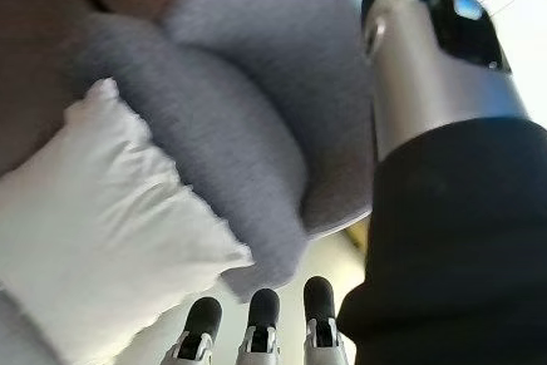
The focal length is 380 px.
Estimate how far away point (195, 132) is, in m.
0.706
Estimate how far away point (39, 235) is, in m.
0.588
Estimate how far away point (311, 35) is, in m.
1.078
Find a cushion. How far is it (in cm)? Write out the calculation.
Position in the image: (94, 237)
Opposite edges: (15, 300), (175, 171)
Span in the image = sqrt((175 - 15)**2 + (300 - 171)**2) = 206 px
True span ~ 31.9 cm
Distance = focal length * true span / span in the image = 380 * 31.9 / 206 = 58.8 cm
